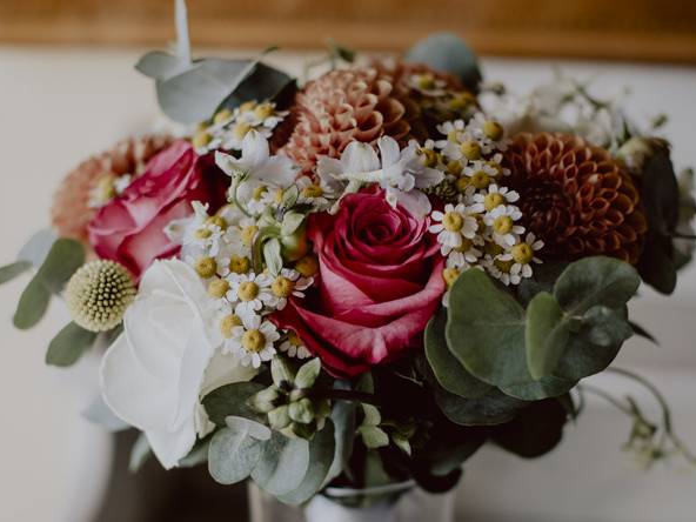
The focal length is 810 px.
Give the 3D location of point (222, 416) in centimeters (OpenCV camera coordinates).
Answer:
(-6, 7, 37)

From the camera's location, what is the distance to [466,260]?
345 millimetres

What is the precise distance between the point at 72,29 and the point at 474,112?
24.8 inches

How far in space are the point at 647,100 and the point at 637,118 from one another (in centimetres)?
2

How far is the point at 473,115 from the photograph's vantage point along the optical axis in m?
0.42

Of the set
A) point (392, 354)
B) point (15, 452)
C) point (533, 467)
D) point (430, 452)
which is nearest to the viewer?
point (392, 354)

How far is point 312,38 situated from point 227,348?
59cm

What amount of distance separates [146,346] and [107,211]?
0.08 metres

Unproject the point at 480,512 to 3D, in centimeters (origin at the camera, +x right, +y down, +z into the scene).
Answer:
(13, 24, 77)

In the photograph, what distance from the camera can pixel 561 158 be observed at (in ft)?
1.28

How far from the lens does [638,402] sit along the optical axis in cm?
71

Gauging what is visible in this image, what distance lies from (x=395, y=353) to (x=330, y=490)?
0.18 metres

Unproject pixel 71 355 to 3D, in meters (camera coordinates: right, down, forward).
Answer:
(-0.15, 0.05, 0.43)

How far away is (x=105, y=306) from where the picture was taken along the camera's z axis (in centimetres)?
38

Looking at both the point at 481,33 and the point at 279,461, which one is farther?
the point at 481,33

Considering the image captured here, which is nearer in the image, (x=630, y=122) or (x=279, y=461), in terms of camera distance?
(x=279, y=461)

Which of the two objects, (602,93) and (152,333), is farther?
(602,93)

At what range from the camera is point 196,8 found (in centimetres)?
86

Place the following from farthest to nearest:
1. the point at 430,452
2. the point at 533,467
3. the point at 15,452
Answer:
the point at 533,467 > the point at 15,452 > the point at 430,452

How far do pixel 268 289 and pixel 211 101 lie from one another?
149 millimetres

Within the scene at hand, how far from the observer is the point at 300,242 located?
1.12 feet

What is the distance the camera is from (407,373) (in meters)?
0.37

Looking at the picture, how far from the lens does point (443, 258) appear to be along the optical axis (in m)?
0.35
